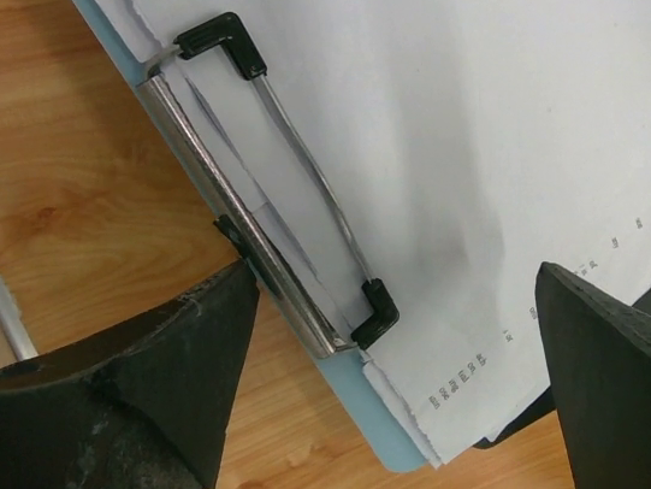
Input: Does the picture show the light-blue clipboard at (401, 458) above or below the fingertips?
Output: below
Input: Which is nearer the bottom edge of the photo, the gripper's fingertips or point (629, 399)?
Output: point (629, 399)
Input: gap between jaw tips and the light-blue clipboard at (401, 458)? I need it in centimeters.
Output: 7.1 centimeters
